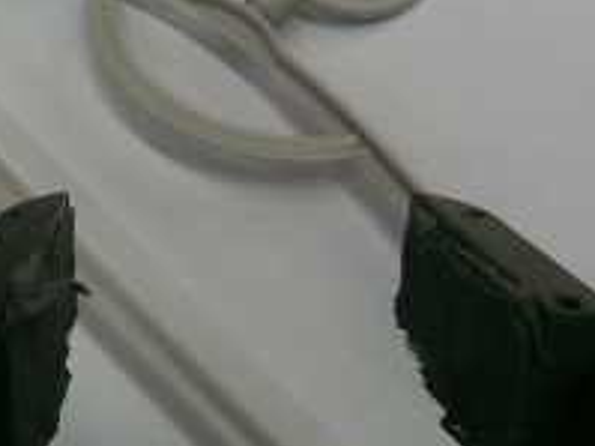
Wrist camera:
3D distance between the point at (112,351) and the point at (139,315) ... 13 mm.
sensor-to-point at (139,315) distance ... 191 mm.
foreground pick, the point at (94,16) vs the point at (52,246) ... The point at (52,246).
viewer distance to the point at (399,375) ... 192 mm.
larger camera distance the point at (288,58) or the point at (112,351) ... The point at (288,58).
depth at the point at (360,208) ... 210 mm.
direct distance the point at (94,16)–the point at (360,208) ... 118 mm.
